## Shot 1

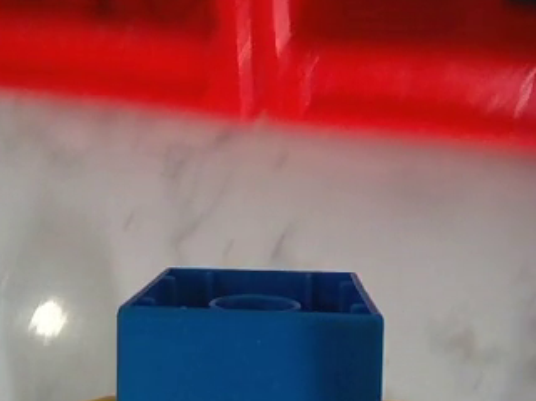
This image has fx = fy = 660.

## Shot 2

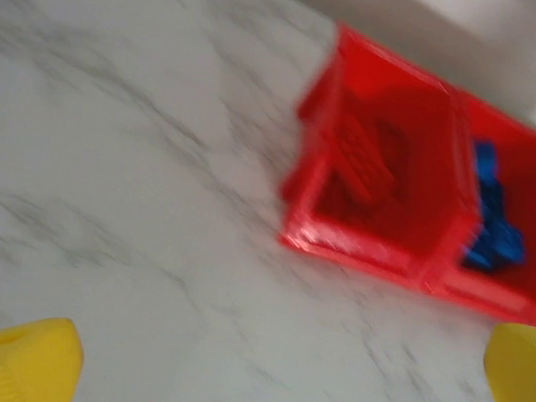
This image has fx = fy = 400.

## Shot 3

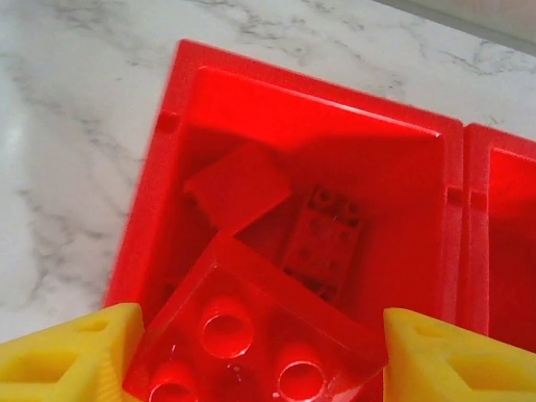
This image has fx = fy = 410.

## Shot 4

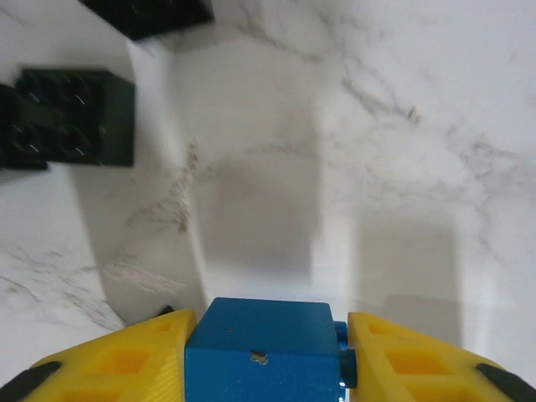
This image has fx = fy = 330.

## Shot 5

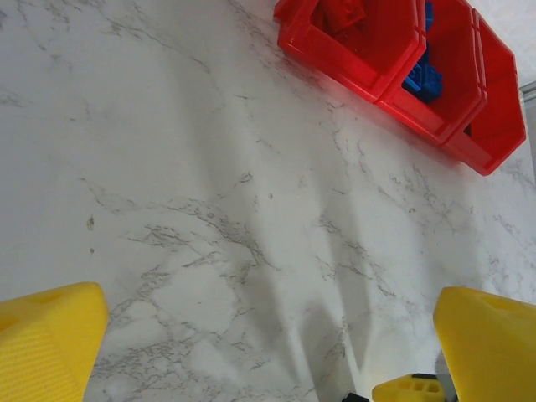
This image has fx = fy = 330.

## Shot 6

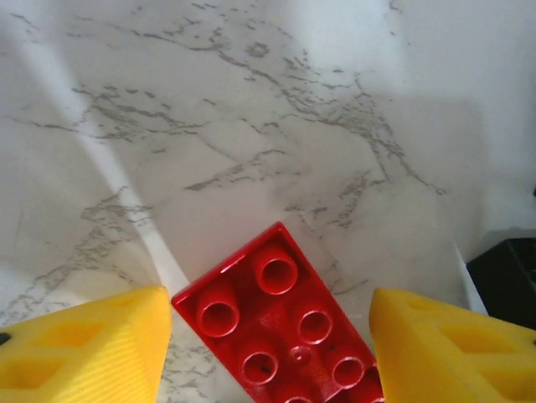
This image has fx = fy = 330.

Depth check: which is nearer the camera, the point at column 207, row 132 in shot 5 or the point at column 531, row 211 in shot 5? Out of the point at column 207, row 132 in shot 5 and the point at column 531, row 211 in shot 5, closest to the camera is the point at column 207, row 132 in shot 5.
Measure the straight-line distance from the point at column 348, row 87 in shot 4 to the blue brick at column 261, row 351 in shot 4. A straight line from the point at column 348, row 87 in shot 4 to the blue brick at column 261, row 351 in shot 4 would be 8.8cm long.
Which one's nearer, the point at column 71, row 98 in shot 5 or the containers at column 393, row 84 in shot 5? Measured from the camera, the closer of the point at column 71, row 98 in shot 5 and the containers at column 393, row 84 in shot 5 is the point at column 71, row 98 in shot 5.
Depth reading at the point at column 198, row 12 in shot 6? Relative to the camera, the point at column 198, row 12 in shot 6 sits at a depth of 8.2cm.
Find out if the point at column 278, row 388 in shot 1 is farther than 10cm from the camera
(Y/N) N
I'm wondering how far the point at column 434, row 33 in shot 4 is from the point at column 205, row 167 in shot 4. From the point at column 205, row 167 in shot 4 to the point at column 434, row 33 in shot 4 it is 9.0cm.
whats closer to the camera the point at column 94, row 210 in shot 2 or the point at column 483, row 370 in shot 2 Measured from the camera, the closer of the point at column 94, row 210 in shot 2 and the point at column 483, row 370 in shot 2 is the point at column 94, row 210 in shot 2.
